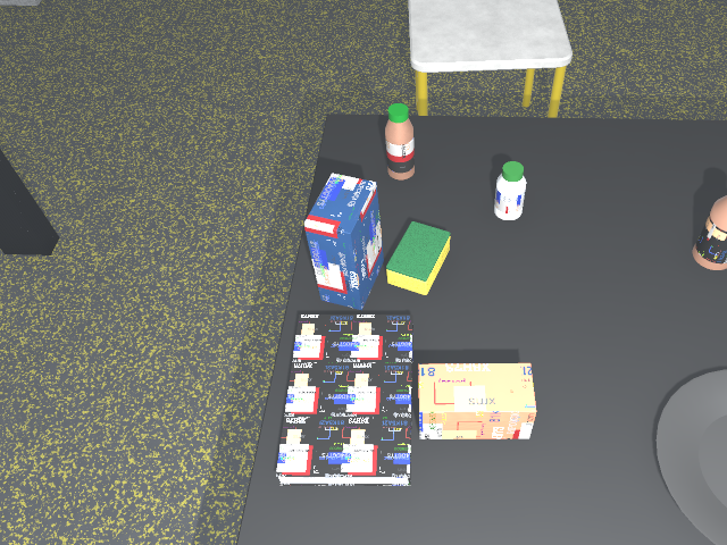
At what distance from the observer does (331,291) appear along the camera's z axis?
2.979ft

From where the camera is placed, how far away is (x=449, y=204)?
102.8 centimetres

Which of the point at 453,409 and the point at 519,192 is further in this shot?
the point at 519,192

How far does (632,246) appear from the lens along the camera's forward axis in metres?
0.948

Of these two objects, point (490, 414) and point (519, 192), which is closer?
point (490, 414)

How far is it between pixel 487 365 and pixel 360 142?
51.1 cm

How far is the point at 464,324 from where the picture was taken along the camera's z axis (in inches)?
35.09

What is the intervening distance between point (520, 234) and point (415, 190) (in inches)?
7.23

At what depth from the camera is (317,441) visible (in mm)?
779

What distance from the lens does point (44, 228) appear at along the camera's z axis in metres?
2.055

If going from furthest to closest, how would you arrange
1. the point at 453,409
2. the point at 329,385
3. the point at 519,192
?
the point at 519,192 > the point at 329,385 > the point at 453,409

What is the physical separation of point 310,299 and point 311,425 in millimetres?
204

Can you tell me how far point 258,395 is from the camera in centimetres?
173.5

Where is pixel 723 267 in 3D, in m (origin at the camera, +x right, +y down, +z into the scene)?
(0.502, -0.007, 0.905)

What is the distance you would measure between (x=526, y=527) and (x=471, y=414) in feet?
0.440

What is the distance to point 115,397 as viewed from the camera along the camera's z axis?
176.8cm

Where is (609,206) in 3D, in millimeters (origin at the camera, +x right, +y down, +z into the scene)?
(375, -102, 1000)
